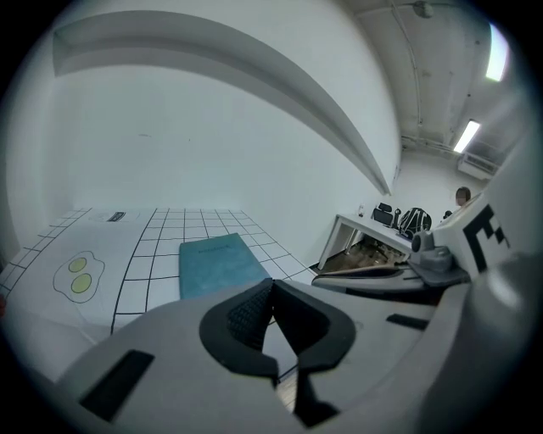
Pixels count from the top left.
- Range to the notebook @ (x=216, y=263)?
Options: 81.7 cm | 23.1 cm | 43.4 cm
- 23.1 cm
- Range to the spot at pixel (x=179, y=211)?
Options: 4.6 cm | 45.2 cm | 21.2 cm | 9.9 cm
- 45.2 cm
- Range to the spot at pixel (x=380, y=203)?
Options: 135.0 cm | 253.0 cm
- 253.0 cm
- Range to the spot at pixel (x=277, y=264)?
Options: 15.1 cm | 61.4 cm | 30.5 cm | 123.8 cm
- 30.5 cm
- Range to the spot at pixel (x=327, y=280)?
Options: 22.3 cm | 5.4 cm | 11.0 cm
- 11.0 cm
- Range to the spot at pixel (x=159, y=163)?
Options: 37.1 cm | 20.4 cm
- 37.1 cm
